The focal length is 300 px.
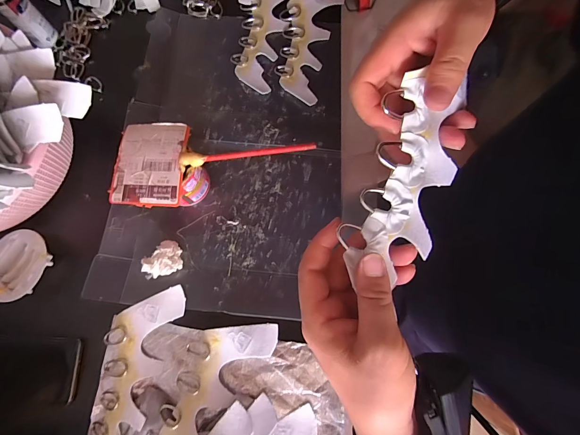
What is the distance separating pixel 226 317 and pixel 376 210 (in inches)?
9.73

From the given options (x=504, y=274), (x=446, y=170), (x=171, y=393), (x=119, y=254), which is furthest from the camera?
(x=119, y=254)

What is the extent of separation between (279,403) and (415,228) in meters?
0.28

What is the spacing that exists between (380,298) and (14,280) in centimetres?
44.5

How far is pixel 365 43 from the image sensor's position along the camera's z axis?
1.453 ft

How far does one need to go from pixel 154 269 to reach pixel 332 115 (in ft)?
1.04

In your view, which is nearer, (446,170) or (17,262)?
(446,170)

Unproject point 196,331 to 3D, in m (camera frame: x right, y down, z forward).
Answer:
(-0.115, 0.141, 0.376)

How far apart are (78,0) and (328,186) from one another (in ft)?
1.61

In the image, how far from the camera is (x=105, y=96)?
0.46 metres

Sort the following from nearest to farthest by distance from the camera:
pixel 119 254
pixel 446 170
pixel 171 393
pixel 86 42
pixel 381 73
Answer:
pixel 381 73 < pixel 446 170 < pixel 171 393 < pixel 119 254 < pixel 86 42

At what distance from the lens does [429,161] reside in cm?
21.0

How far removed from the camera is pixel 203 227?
40.6 centimetres

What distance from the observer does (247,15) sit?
18.73 inches

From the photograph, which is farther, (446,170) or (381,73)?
(446,170)

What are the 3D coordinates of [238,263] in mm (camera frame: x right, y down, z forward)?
(-67, 60, 394)

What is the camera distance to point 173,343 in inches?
14.81

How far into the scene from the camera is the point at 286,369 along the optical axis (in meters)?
0.37

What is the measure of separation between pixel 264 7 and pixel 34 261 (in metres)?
0.48

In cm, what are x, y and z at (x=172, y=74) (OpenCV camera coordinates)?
(-17.1, -20.8, 44.4)

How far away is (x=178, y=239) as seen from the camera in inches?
15.87

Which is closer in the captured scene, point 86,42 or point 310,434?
point 310,434

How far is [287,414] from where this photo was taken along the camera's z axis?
0.35 meters
